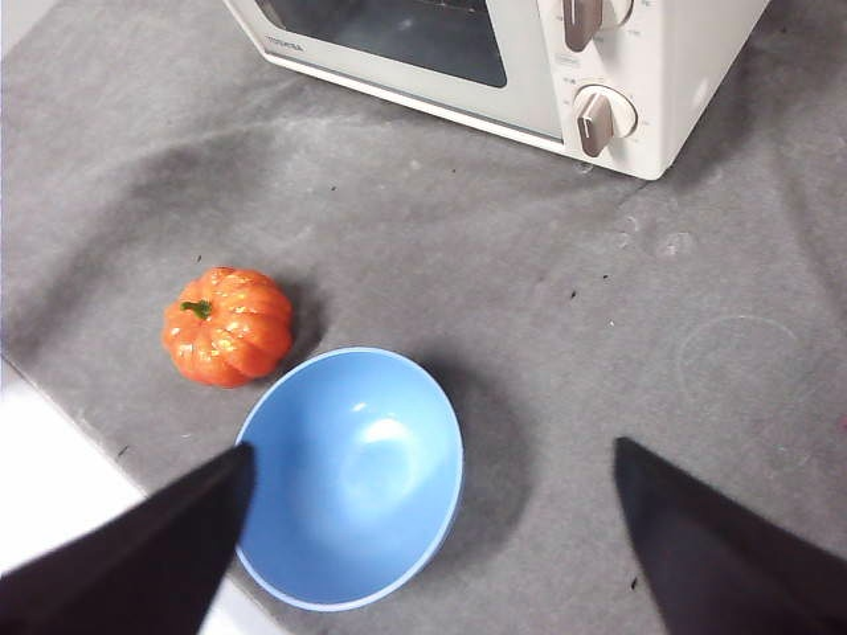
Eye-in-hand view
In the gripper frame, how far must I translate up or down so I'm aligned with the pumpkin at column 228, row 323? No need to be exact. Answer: 7 cm down.
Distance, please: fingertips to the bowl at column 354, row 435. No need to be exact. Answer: 25 cm.
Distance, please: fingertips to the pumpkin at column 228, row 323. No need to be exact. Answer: 29 cm.
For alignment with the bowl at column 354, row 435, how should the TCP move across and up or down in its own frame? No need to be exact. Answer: 5 cm left, 13 cm down.
